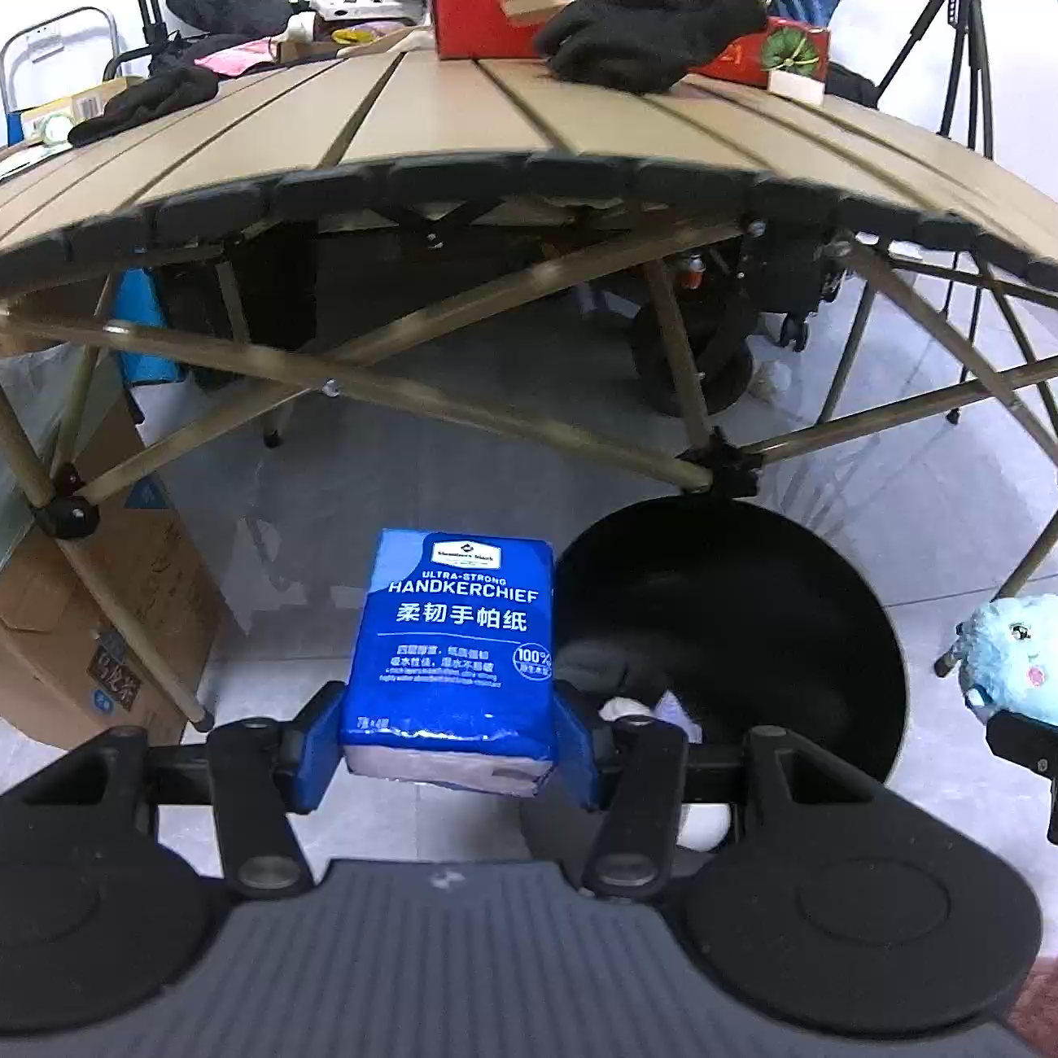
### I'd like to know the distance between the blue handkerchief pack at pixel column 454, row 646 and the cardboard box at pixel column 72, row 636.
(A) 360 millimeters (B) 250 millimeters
A

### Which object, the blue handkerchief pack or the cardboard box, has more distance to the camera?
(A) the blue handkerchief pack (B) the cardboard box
B

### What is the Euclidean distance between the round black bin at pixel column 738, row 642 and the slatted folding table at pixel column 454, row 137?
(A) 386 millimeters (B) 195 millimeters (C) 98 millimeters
A

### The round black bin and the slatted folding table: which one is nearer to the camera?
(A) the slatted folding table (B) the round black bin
A

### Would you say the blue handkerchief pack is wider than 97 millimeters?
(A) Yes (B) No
B

